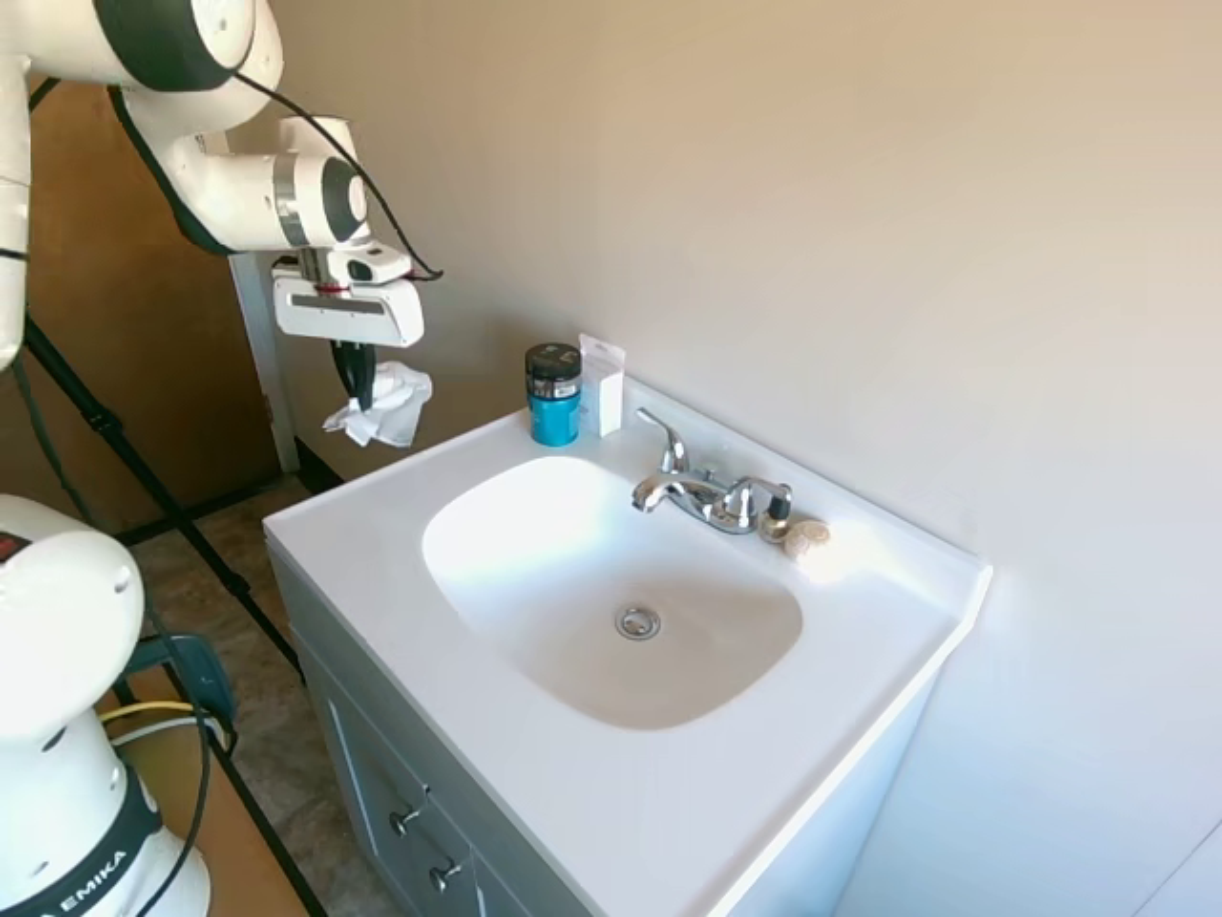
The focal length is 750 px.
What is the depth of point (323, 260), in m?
0.85
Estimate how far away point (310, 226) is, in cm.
75.0
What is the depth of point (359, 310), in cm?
89.4
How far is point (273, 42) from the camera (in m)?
0.55
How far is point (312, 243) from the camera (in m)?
0.77
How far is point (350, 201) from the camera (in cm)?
76.6
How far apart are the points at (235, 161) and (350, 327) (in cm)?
22.2
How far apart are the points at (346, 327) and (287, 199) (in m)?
0.20
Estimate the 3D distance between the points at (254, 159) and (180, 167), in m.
0.09
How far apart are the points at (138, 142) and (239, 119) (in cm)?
11.2
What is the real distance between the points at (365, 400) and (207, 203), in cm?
30.6
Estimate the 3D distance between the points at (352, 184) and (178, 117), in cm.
21.3
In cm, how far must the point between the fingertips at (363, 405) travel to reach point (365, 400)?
1.7
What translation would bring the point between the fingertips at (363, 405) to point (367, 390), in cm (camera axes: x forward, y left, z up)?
-1.6, -1.0, 1.8
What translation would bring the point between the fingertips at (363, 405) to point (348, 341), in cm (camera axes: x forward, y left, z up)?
-5.1, 0.2, 7.7
